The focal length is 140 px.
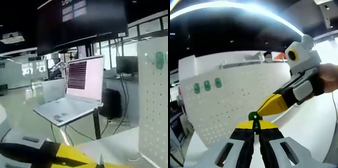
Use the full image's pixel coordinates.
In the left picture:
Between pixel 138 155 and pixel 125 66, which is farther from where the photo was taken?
pixel 125 66

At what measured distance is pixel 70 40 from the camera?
68.0 cm

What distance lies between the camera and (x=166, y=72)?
279mm

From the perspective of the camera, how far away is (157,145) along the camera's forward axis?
32.6 centimetres

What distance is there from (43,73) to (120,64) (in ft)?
12.079

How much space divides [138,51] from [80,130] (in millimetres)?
2181

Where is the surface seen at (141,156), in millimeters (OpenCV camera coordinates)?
(193, 246, 397)

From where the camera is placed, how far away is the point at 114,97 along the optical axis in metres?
2.511

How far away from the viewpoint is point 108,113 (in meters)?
2.598

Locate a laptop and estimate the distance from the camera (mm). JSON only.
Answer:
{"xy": [73, 92], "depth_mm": 855}

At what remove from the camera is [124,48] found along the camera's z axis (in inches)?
189.44

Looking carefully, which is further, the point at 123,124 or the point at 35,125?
the point at 35,125

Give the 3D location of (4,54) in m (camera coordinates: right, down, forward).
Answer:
(-3.458, -1.368, 5.270)

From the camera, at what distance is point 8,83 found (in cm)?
542.7

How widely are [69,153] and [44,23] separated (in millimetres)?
832

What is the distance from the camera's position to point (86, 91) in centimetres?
75.3

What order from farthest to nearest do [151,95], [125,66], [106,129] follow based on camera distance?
1. [125,66]
2. [106,129]
3. [151,95]

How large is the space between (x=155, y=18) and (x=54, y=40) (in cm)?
384.9
